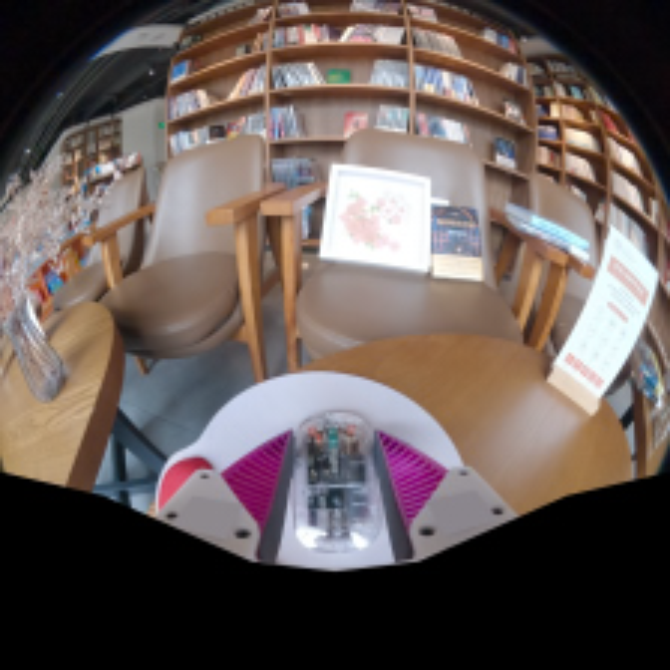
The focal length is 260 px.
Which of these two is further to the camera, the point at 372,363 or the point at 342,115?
the point at 342,115

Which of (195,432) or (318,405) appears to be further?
(195,432)

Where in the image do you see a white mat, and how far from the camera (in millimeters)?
(300, 396), 240 millimeters

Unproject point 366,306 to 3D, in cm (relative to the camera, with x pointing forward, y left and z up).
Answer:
(53.0, -6.3, 5.6)

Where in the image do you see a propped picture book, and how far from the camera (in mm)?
(378,213), 660 mm

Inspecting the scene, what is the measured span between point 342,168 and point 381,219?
0.620 feet

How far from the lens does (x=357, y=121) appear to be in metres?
1.327

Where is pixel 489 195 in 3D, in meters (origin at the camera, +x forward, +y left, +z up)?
(1.521, -1.167, 1.048)

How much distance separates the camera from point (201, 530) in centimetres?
5.7

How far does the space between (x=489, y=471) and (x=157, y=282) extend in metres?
0.843

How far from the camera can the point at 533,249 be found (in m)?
0.459

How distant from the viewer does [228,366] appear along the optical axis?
0.958m

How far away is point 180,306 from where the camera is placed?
52.9 cm

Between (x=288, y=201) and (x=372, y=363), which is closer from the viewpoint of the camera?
(x=372, y=363)

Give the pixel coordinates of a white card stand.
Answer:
(608, 315)

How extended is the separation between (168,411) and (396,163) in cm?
112.5

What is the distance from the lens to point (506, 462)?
18.0 centimetres

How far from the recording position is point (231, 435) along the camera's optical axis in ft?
0.665

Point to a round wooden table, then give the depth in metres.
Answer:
[480, 405], 0.233 metres

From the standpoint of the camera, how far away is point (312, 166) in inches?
55.67

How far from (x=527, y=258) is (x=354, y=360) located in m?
0.550

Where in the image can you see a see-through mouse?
(333, 480)
